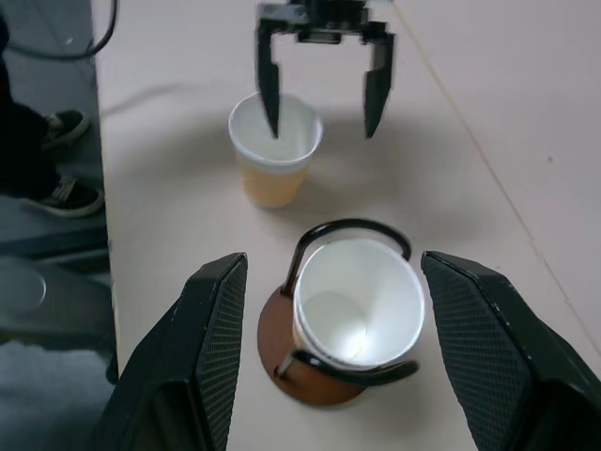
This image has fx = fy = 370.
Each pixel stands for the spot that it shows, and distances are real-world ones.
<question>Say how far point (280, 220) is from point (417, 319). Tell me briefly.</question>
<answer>The distance of point (280, 220) from point (417, 319) is about 17.5 cm.</answer>
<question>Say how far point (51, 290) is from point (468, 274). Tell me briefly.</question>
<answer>The distance of point (51, 290) from point (468, 274) is about 45.8 cm.</answer>
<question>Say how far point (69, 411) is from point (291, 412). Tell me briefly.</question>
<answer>The distance of point (69, 411) from point (291, 412) is about 82.9 cm.</answer>
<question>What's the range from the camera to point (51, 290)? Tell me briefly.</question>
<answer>The photo places point (51, 290) at a depth of 41.2 cm.</answer>
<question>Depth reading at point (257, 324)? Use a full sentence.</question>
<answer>Relative to the camera, point (257, 324) sits at a depth of 30.8 cm.</answer>
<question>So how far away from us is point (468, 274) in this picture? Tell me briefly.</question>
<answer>Point (468, 274) is at a depth of 8.1 cm.</answer>
